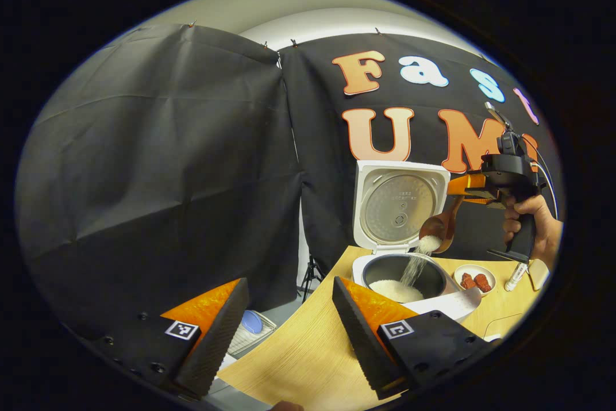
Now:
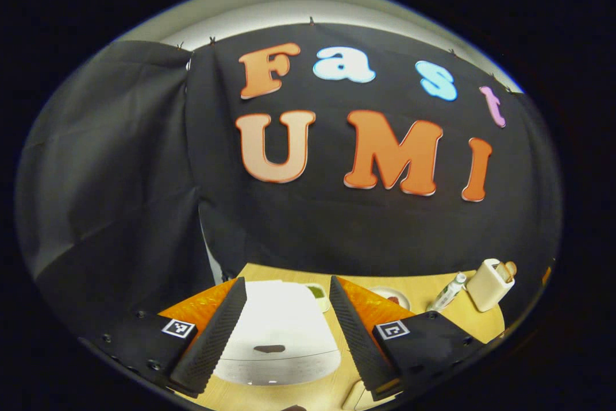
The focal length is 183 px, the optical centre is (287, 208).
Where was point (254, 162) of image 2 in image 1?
[361, 150]
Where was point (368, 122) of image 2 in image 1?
[453, 118]
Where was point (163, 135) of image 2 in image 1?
[273, 120]
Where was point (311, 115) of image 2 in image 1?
[410, 111]
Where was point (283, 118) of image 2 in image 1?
[386, 112]
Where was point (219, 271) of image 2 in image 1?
[306, 259]
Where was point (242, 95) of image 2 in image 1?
[346, 92]
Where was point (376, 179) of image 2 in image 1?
[466, 166]
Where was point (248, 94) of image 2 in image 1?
[351, 91]
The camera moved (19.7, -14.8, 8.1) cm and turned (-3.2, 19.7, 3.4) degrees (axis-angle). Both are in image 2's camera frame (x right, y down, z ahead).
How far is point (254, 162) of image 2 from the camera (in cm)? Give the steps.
In image 1: (361, 150)
Lens distortion: too large to triangulate
Depth by eye ~ 74.9 cm
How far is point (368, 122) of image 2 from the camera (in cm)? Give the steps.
In image 1: (453, 118)
Lens distortion: too large to triangulate
Depth by eye ~ 51.2 cm
